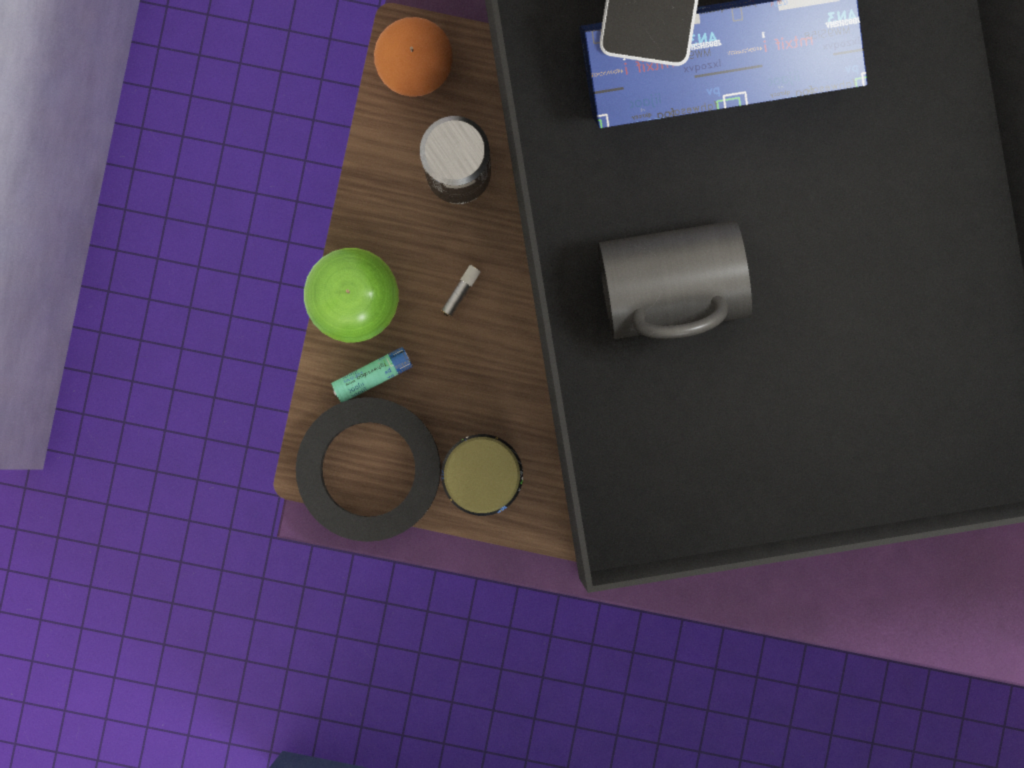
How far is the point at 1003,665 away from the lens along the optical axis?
1908 mm

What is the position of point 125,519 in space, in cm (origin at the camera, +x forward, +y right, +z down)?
(260.1, -42.6, 14.9)

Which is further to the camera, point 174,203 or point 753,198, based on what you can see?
point 174,203

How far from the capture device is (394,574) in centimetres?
259.9

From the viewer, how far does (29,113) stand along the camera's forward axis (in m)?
2.204

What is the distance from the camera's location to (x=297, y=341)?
102.66 inches

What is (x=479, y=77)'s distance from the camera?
6.312ft

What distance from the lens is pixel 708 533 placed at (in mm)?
1909

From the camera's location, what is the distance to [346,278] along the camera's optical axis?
6.068 ft

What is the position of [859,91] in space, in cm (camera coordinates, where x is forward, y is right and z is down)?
(192.2, 28.3, -23.8)

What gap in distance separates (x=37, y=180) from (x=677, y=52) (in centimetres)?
75.2

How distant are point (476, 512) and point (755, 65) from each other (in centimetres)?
41.3

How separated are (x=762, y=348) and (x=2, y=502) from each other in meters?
1.040

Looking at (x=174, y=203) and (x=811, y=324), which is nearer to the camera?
(x=811, y=324)

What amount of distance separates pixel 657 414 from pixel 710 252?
0.493 feet

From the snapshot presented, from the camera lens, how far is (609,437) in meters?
1.912

